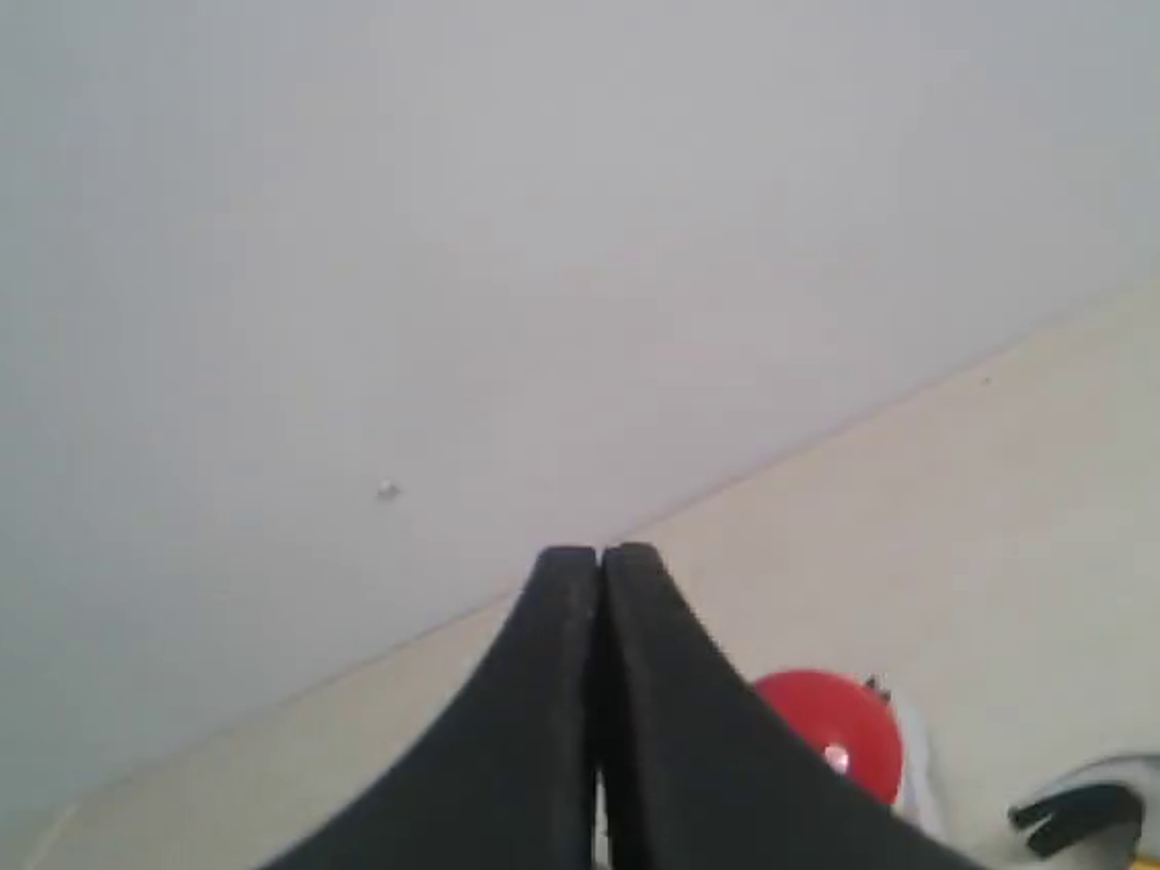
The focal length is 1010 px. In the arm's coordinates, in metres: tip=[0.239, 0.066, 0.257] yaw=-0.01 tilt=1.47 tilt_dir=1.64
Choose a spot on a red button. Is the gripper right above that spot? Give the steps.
Red button: pixel (832, 735)
Where the gripper would land: below the image
Error right in the image ~ -0.057 m
Error up in the image ~ 0.179 m
Image right, in the arm's axes = (cos(yaw), sin(yaw)) = (cos(-0.01), sin(-0.01)) = (1.000, -0.010)
Image up, in the arm's axes = (-sin(yaw), cos(yaw)) = (0.010, 1.000)
Move = error right * image right + error up * image up = -0.057 * (1.000, -0.010) + 0.179 * (0.010, 1.000) = (-0.055, 0.180) m
Goal = tip + move = (0.239, 0.066) + (-0.055, 0.180) = (0.184, 0.246) m
Distance to move = sqrt((-0.055)**2 + 0.180**2) = 0.188 m
Lined up (within 0.02 m)? 0.188 >= 0.02, so no
